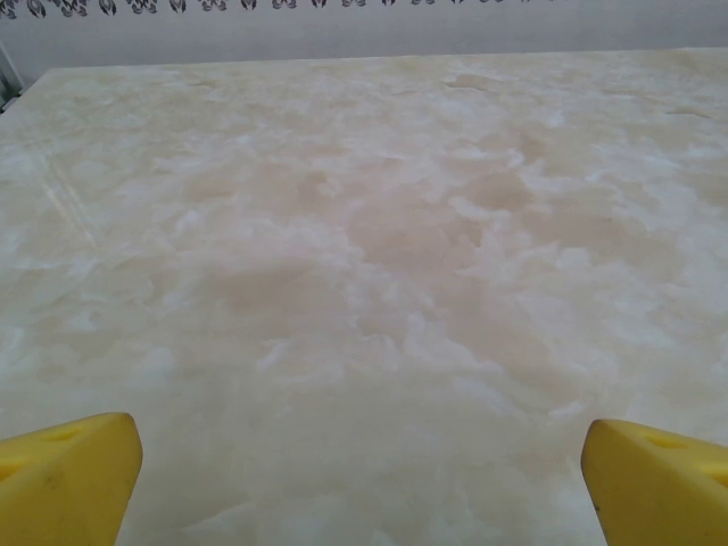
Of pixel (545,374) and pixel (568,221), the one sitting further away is pixel (568,221).
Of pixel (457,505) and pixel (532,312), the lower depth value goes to pixel (457,505).
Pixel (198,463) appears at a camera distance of 0.159 m.
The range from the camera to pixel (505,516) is 0.145 m.
